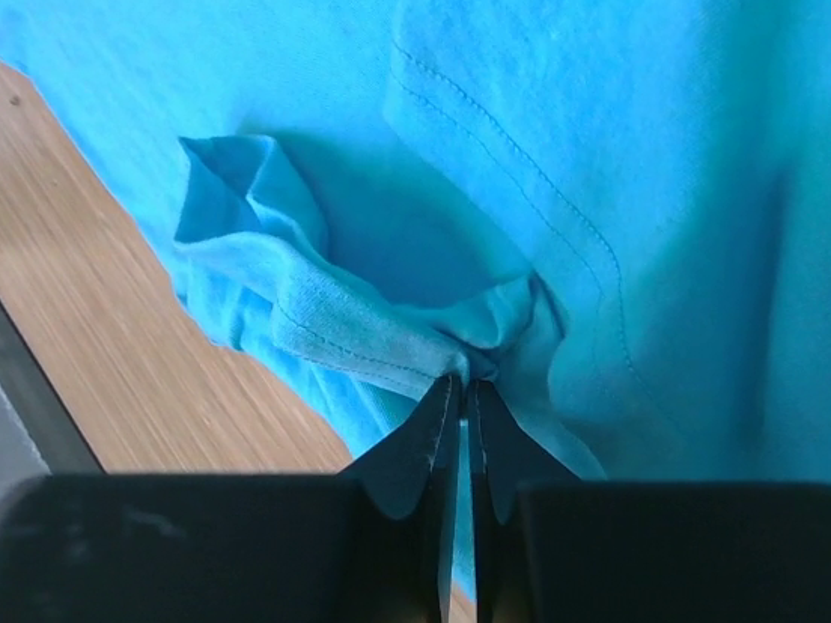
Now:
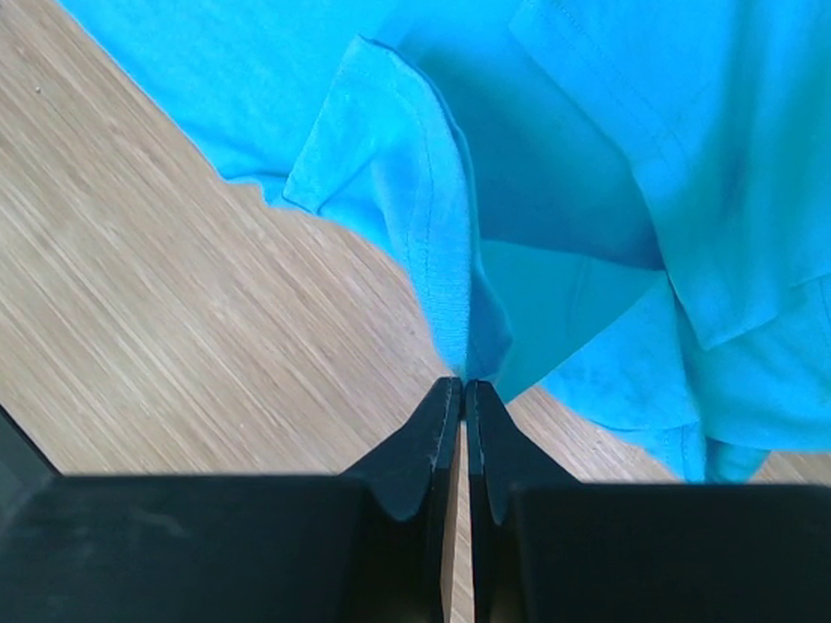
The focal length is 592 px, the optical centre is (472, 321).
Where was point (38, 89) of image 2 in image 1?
[55, 181]
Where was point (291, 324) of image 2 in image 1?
[258, 446]
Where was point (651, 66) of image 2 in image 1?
[591, 168]
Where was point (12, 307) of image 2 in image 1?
[85, 377]
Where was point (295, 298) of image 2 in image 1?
[257, 420]
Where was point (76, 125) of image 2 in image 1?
[81, 217]
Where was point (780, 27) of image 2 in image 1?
[830, 92]
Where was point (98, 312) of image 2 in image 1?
[131, 395]
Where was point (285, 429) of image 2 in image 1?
hidden
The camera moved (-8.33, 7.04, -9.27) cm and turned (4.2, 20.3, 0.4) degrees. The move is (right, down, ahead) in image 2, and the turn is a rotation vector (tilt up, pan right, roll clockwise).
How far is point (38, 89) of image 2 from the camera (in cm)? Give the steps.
Match in image 1: (55, 181)
Lens distortion: small
Without the rotation = (55, 181) rotated by (-4.2, -20.3, -0.4) degrees = (-374, 181)
Parallax in x = -374 - 38 = -412 px
Pixels from centre = -374 - 472 = -846 px
Depth = (focal length * move right - pixels from centre * move ahead) / parallax = (592 * (-8.33) - (-846) * (-9.27)) / (-412) = (-4931.36 - 7842.42) / (-412) = -12773.78 / (-412) = 31.0 cm
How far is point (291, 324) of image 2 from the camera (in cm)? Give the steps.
Match in image 1: (258, 446)
Lens distortion: small
Without the rotation = (258, 446) rotated by (-4.2, -20.3, -0.4) degrees = (-35, 531)
Parallax in x = -35 - 291 = -326 px
Pixels from centre = -35 - 472 = -507 px
Depth = (focal length * move right - pixels from centre * move ahead) / parallax = (592 * (-8.33) - (-507) * (-9.27)) / (-326) = (-4931.36 - 4699.89) / (-326) = -9631.25 / (-326) = 29.5 cm
